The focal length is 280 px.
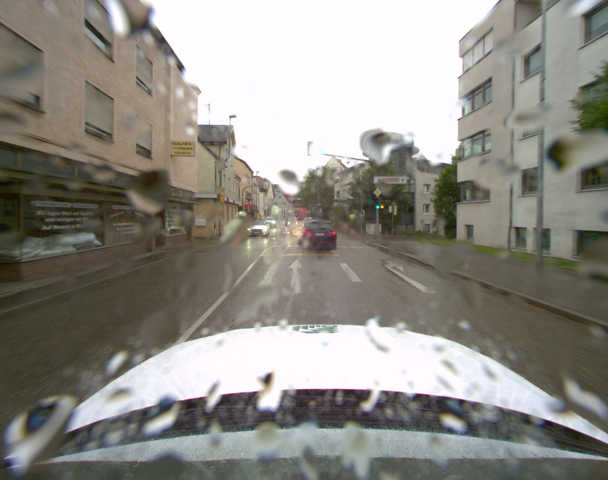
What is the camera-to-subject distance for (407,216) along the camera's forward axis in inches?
1748

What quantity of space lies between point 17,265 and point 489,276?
442 inches

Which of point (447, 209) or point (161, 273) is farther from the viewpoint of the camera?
point (447, 209)

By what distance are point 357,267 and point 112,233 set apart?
30.9 ft

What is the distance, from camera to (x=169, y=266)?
31.7 feet

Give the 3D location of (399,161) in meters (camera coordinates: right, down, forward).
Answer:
(14.69, -12.02, 42.04)

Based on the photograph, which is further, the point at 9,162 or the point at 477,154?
the point at 477,154

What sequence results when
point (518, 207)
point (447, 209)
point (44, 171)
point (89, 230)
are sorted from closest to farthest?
point (44, 171)
point (89, 230)
point (518, 207)
point (447, 209)

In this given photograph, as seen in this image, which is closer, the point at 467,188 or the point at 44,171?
the point at 44,171

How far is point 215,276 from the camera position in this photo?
7831mm

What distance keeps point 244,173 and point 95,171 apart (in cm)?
3371

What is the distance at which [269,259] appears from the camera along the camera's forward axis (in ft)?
36.1

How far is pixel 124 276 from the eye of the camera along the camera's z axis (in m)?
8.04

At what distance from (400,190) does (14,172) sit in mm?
36238

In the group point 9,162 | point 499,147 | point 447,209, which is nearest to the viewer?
point 9,162

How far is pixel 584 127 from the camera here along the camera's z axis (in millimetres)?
8000

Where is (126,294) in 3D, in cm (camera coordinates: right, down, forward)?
(-371, 112, 609)

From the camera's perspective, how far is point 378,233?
38389 mm

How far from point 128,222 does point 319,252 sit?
27.6 feet

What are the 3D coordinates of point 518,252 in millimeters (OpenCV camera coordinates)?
(10356, 574, 13326)

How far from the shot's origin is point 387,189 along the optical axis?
3791 cm

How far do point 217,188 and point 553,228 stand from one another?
22.3m

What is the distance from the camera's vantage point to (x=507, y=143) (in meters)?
14.7
